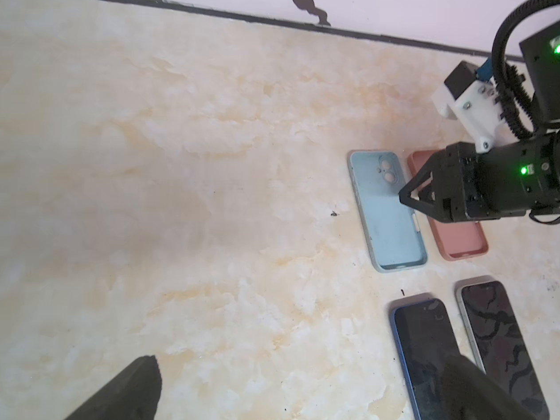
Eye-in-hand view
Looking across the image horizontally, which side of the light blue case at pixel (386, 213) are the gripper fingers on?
Left.
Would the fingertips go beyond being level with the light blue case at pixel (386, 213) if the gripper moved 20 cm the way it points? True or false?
False.
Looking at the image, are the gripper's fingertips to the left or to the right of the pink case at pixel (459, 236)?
Left.
